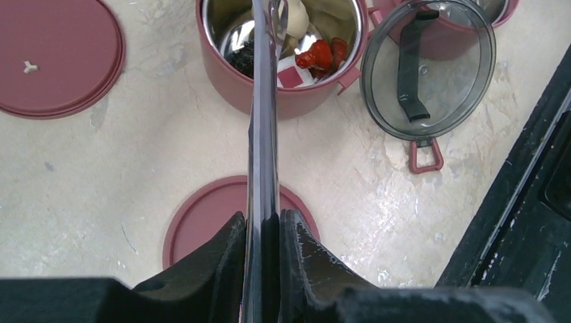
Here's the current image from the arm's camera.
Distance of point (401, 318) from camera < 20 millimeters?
No.
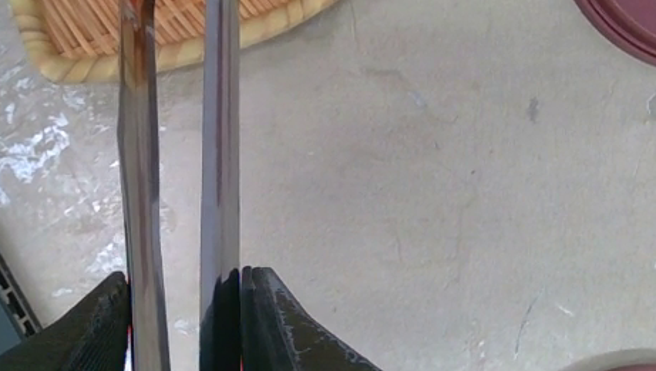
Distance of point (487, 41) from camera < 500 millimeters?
Yes.
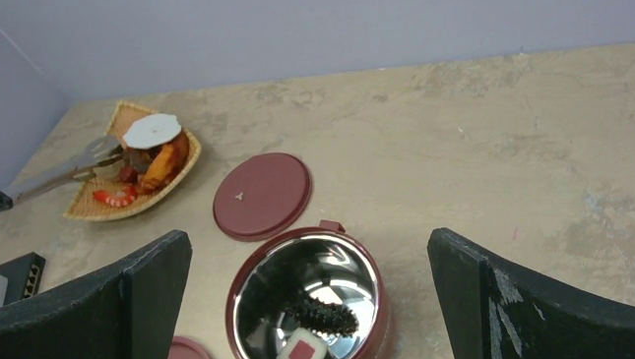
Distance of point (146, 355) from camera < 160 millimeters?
Yes.
